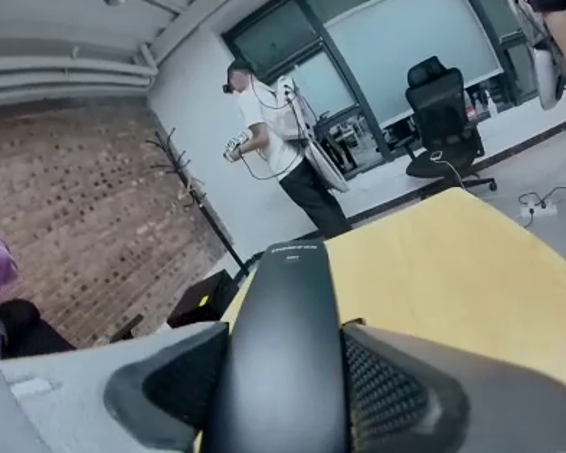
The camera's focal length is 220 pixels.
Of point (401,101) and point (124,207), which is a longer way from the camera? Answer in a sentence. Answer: Ranking point (401,101) and point (124,207) by depth, the farther comes out as point (401,101).
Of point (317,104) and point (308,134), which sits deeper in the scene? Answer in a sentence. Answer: Measured from the camera, the farther of point (317,104) and point (308,134) is point (317,104).
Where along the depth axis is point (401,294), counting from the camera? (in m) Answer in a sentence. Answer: The camera sees point (401,294) at a depth of 0.28 meters.
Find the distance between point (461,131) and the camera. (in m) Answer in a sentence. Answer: From where the picture was taken, point (461,131) is about 1.26 meters away.
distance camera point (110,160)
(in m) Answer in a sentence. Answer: The z-distance from the camera to point (110,160) is 1.50 meters.
